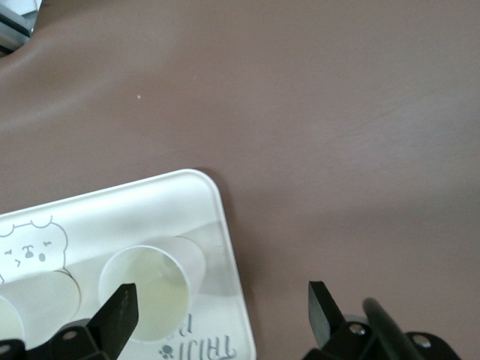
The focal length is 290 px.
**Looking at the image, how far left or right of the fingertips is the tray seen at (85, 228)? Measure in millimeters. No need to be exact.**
160 millimetres left

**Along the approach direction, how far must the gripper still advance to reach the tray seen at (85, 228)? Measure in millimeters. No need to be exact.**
156 millimetres

